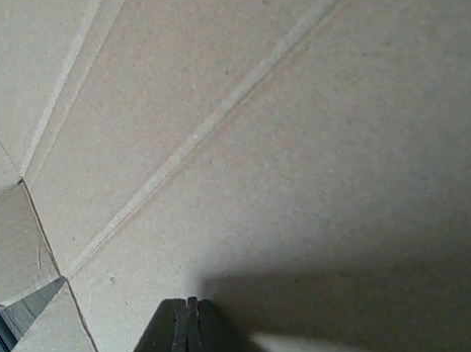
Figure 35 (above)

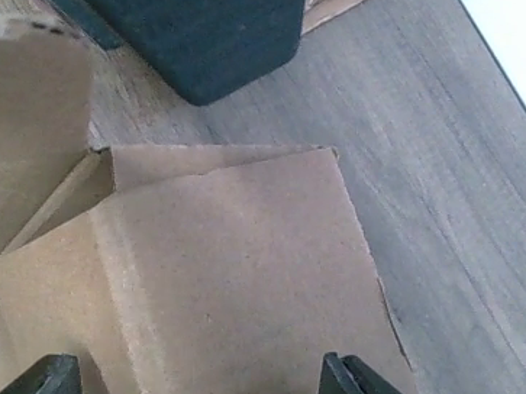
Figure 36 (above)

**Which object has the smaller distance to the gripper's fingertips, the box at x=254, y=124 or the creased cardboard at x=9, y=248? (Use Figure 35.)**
the box

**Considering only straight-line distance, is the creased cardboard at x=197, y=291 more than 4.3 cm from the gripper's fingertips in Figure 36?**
no

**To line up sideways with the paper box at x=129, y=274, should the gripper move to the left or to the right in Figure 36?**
left

